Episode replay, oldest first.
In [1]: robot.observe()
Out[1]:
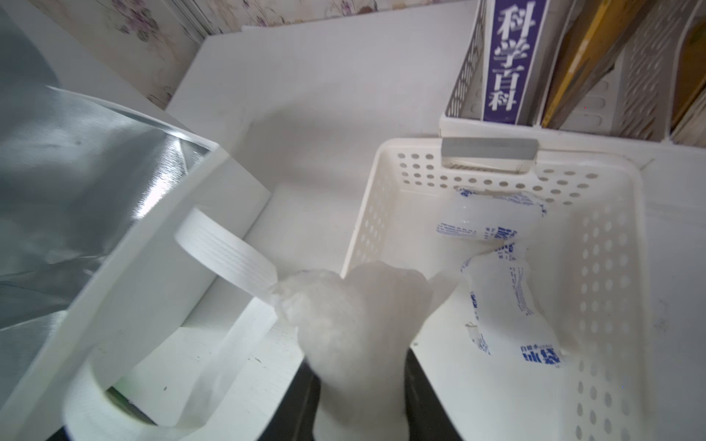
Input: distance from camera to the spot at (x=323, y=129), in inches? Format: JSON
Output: {"value_in": 16.2}
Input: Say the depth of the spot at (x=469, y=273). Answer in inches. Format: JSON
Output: {"value_in": 9.7}
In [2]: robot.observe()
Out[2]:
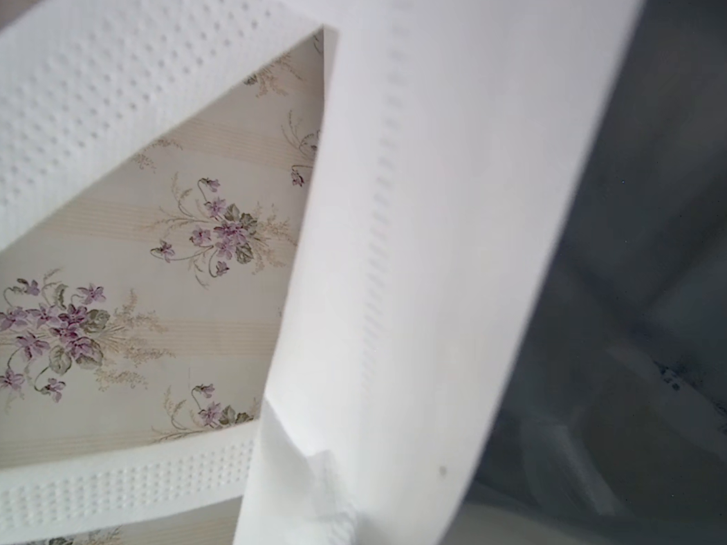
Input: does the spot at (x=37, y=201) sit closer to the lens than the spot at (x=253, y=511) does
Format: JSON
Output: {"value": true}
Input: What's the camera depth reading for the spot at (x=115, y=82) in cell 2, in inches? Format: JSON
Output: {"value_in": 3.2}
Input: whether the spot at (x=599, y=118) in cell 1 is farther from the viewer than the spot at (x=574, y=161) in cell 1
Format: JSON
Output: {"value": true}
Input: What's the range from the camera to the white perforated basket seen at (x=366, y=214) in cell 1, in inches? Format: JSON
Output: {"value_in": 9.8}
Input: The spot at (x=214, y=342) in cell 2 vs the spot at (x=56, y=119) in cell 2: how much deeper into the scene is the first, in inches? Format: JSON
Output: {"value_in": 18.5}
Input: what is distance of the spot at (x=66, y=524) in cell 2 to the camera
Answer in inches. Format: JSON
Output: {"value_in": 4.3}
